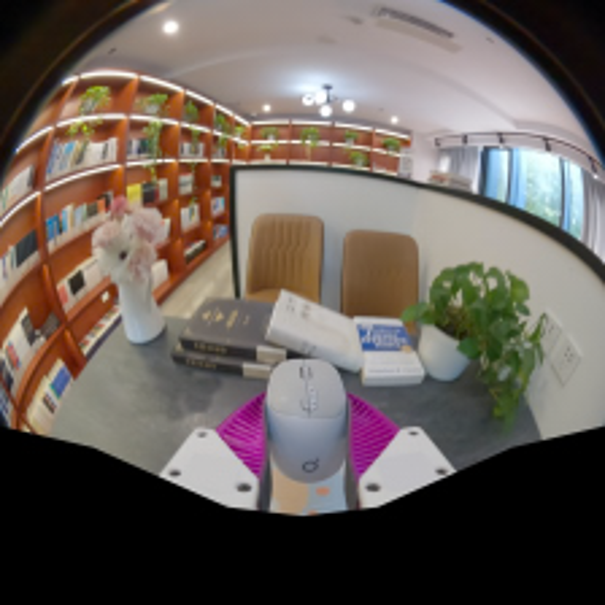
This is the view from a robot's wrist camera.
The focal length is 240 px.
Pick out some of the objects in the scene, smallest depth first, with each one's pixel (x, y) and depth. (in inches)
- white flower vase: [438, 355], 17.2 in
- black hardcover book: [249, 368], 18.0 in
- white book: [301, 325], 19.0 in
- white book: [390, 357], 19.4 in
- white flower vase: [141, 317], 19.5 in
- black hardcover book: [228, 328], 19.5 in
- brown leather chair: [379, 279], 41.1 in
- brown leather chair: [284, 252], 51.8 in
- green potted plant: [390, 144], 140.8 in
- green potted plant: [349, 136], 144.3 in
- green potted plant: [309, 136], 146.1 in
- green potted plant: [271, 133], 147.0 in
- green potted plant: [357, 158], 152.4 in

